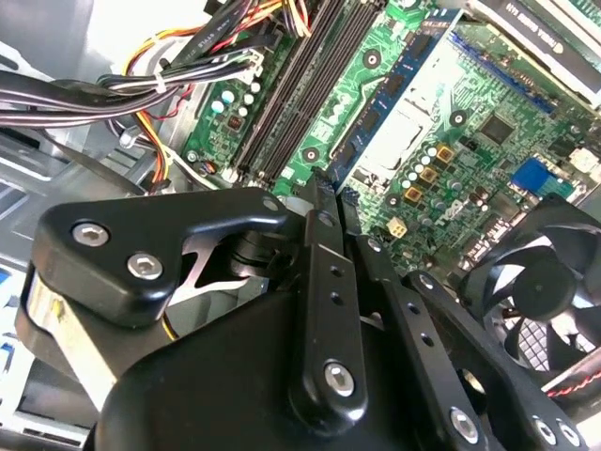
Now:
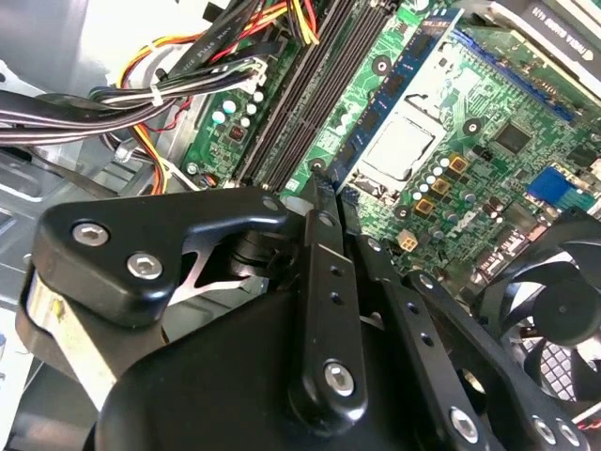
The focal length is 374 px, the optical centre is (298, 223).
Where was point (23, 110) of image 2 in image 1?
[37, 93]
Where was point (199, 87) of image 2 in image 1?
[200, 76]
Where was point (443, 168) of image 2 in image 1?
[431, 157]
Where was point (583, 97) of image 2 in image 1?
[556, 87]
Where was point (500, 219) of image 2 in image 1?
[485, 207]
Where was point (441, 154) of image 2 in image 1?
[429, 144]
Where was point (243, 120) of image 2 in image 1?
[241, 110]
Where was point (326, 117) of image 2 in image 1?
[319, 108]
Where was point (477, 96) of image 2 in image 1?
[462, 89]
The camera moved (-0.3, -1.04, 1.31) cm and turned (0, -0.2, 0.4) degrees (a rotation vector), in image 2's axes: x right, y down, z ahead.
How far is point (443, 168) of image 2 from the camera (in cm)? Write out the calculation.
Same point in image 1: (431, 157)
Lens distortion: small
Without the rotation = (431, 157) rotated by (0, 0.2, -0.4) degrees = (432, 156)
Shift in y = 156 - 168 = -12 px
Pixels from centre = 156 - 223 = -67 px
Depth = (focal length × move down - pixels from centre × move ahead) / shift = (374 × (-1.04) - (-67) × 1.31) / (-12) = (-388.96 - (-87.77)) / (-12) = -301.19 / (-12) = 25.1 cm
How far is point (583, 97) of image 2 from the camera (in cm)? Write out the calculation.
Same point in image 1: (556, 87)
Lens distortion: small
Without the rotation = (556, 87) rotated by (0, 0.2, -0.4) degrees = (557, 85)
Shift in x = 557 - 583 = -26 px
Pixels from centre = 557 - 298 = 259 px
Depth = (focal length × move right - pixels from centre × move ahead) / shift = (374 × (-0.3) - 259 × 1.31) / (-26) = (-112.2 - 339.29) / (-26) = -451.49 / (-26) = 17.4 cm
